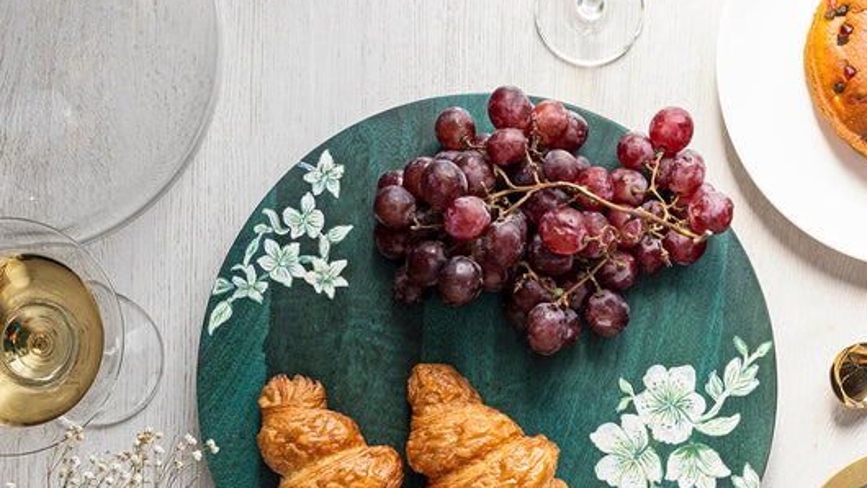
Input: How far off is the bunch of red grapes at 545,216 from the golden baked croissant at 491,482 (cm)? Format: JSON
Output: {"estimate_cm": 14.5}
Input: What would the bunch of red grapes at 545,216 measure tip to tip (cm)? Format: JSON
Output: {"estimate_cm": 19.4}
